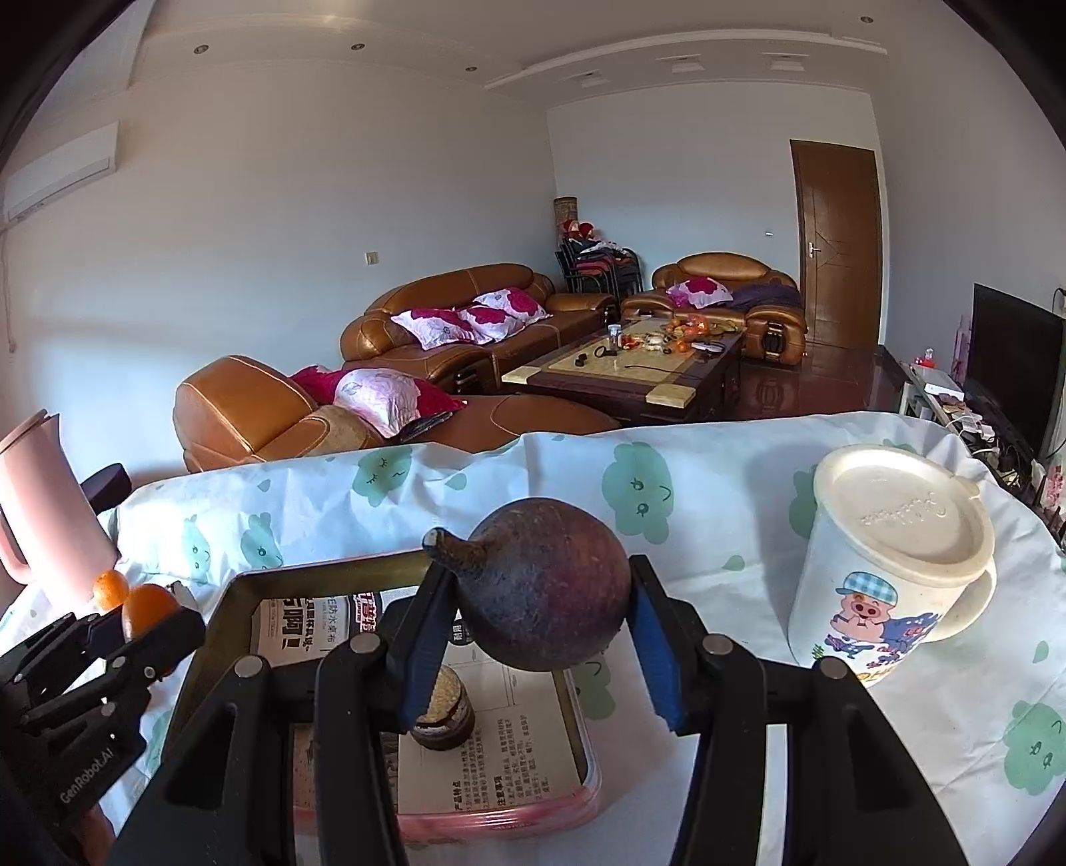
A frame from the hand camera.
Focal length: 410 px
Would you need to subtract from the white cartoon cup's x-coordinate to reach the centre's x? Yes.
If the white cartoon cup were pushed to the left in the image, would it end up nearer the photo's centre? Yes.
